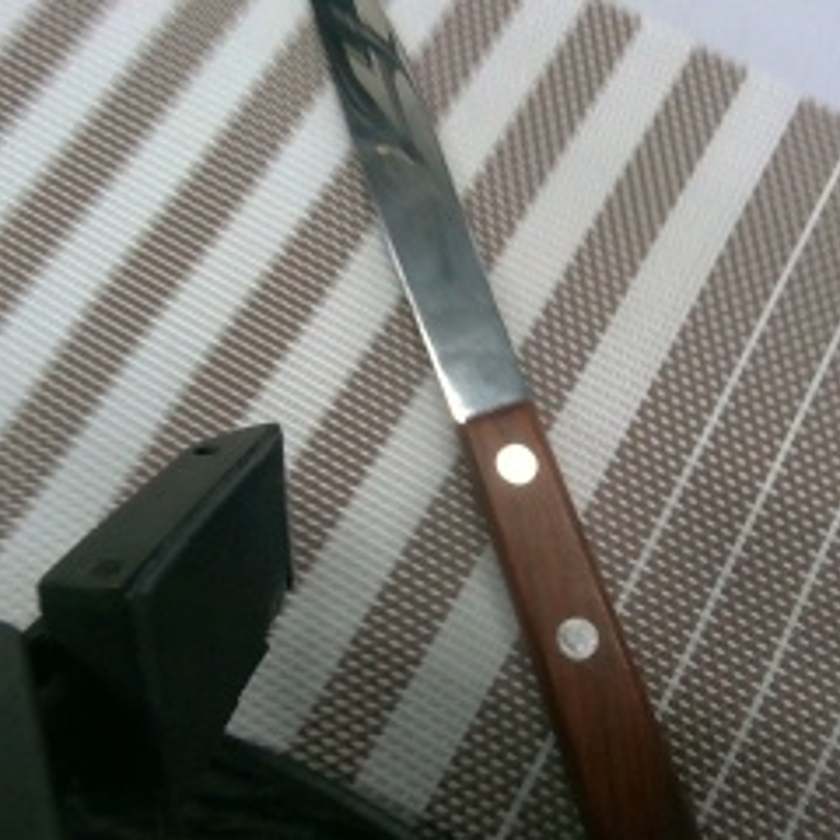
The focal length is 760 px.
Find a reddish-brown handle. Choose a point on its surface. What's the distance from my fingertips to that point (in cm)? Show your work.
Where the fingertips would meet: pixel (573, 463), depth ≈ 11.2 cm
Reddish-brown handle: pixel (631, 796), depth ≈ 9.4 cm
Forward = object depth − fingertip depth = 9.4 − 11.2 = -1.8 cm
Right of the fingertips ≈ 0.6 cm
Down from the fingertips ≈ 4.0 cm
Straight-line distance = √(forward² + right² + down²) = √((-1.8)² + 0.6² + 4.0²) = 4.4 cm
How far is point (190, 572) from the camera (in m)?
0.068
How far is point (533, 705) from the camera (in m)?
0.119
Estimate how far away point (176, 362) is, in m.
0.130
